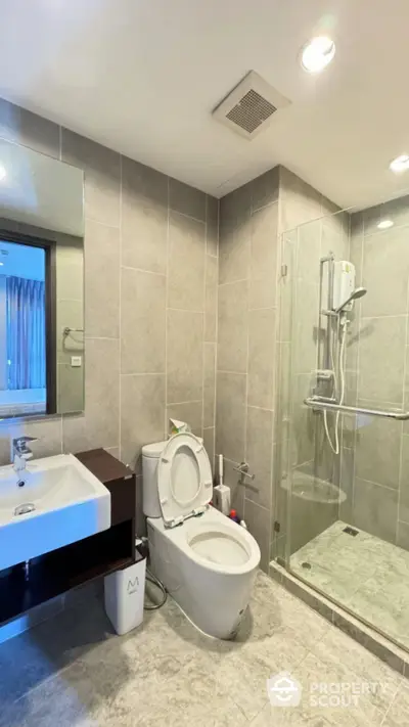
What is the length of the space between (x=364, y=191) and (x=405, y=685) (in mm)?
2524

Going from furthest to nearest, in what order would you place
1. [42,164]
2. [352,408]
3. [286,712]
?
[352,408]
[42,164]
[286,712]

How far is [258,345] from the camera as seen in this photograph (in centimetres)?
182

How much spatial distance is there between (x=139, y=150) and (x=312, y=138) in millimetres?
877

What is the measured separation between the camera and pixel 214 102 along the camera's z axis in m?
1.28

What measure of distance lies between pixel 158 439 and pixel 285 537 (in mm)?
997

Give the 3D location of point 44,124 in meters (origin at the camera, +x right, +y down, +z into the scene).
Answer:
(-0.73, -1.09, 1.37)

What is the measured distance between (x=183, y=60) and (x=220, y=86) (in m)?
0.17

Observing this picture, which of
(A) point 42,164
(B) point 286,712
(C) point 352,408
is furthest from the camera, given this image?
(C) point 352,408

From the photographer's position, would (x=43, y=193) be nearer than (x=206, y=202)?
Yes

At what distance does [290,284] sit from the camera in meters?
1.79

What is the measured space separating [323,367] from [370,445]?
2.12 feet

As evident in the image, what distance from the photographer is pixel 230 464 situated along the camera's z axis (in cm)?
203

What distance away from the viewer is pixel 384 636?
136 cm

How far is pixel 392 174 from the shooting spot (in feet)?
5.72

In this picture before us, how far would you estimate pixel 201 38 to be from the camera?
1021 mm

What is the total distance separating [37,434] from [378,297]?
7.04 feet

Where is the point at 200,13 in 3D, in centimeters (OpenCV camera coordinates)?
(-1, -110, 94)

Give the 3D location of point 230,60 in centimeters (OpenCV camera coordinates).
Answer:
(10, -110, 110)

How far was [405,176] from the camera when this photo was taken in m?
1.77

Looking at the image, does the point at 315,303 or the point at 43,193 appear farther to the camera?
the point at 315,303

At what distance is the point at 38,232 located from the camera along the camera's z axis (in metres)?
1.41

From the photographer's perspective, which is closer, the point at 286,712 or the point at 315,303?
the point at 286,712
